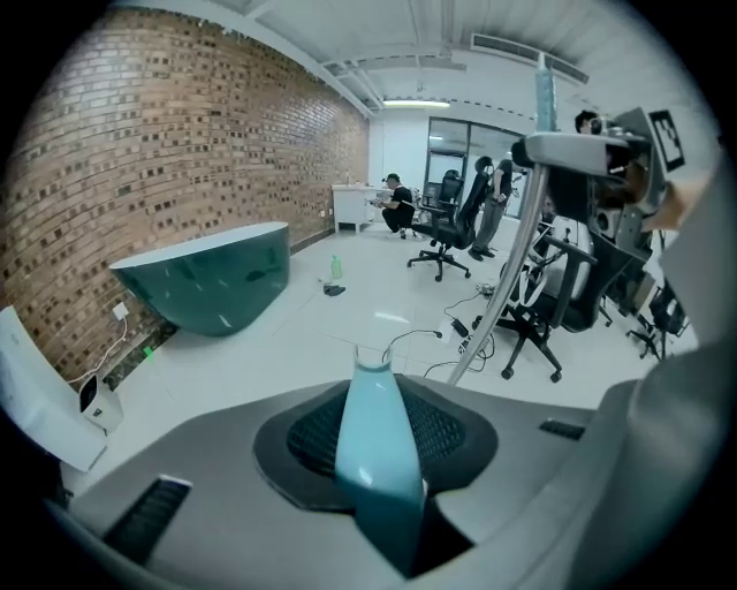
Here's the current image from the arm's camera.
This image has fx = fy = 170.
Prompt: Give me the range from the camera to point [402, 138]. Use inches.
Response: 123.2 in

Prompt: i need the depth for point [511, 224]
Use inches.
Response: 97.0 in

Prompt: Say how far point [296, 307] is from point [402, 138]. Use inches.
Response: 167.8 in

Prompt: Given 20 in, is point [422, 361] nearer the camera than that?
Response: nope

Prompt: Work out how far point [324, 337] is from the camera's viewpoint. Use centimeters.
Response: 98.3 cm

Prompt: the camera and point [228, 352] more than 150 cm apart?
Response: nope

